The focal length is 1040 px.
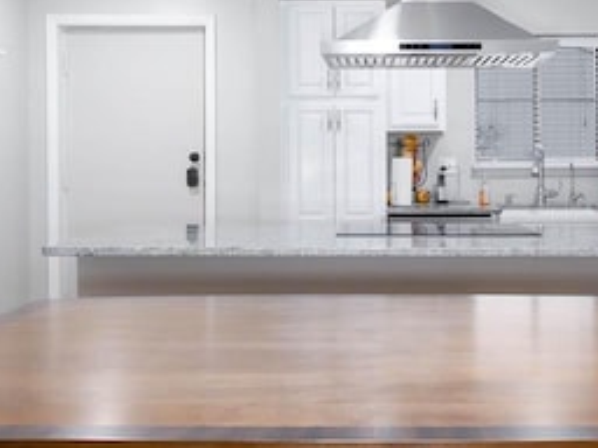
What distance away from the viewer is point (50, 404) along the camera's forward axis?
1202 mm

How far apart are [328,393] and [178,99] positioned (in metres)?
5.39

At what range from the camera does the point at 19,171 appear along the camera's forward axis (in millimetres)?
6406

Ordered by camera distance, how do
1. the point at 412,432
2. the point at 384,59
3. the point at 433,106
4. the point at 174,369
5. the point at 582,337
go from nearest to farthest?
the point at 412,432 → the point at 174,369 → the point at 582,337 → the point at 384,59 → the point at 433,106

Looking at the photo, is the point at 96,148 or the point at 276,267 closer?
the point at 276,267

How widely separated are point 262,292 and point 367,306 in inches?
49.7

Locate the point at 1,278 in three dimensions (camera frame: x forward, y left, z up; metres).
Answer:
(6.10, 1.69, -0.32)

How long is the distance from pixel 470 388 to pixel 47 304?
1.31 m

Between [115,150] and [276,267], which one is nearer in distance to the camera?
[276,267]

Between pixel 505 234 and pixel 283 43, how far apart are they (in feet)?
7.80

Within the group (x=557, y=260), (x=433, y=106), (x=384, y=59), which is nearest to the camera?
(x=557, y=260)

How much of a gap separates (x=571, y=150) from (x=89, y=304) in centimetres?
473

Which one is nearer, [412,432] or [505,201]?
[412,432]

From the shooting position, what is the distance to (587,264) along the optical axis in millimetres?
3282

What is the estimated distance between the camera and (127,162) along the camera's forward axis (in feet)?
21.6

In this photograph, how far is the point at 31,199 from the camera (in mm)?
6558

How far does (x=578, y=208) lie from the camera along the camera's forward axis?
20.2 ft

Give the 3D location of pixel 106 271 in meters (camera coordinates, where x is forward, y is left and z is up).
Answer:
(3.41, 0.61, -0.16)

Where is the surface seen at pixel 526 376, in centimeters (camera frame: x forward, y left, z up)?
(132, -30, -20)

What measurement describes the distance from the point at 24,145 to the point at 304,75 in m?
1.80

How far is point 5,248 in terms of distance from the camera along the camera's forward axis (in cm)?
617

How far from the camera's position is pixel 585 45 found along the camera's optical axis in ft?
20.8

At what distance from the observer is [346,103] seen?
19.6ft
